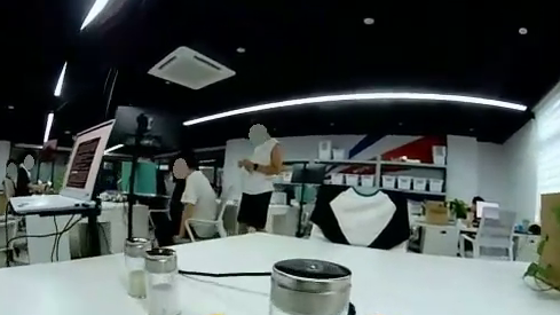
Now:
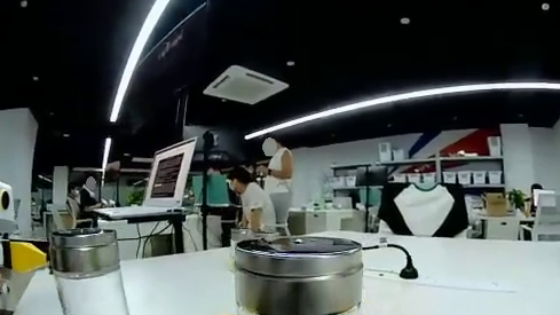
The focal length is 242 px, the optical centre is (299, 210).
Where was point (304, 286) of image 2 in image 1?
moved
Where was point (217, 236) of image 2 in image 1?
[143, 227]
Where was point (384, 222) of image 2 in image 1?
[317, 227]
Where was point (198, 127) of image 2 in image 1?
[135, 109]
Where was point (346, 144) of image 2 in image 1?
[286, 139]
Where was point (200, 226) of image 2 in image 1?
[126, 216]
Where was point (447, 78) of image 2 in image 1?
[400, 84]
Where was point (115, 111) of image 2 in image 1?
[59, 84]
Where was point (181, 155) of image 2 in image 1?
[98, 139]
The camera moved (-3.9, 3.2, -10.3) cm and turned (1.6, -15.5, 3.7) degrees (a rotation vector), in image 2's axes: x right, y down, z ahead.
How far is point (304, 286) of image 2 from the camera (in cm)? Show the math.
Match in image 1: it moved, so can't triangulate
Depth by eye ≈ 8.0 cm
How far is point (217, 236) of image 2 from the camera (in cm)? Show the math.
Match in image 1: (143, 227)
Lens distortion: too large to triangulate
Depth by eye ≈ 221.5 cm
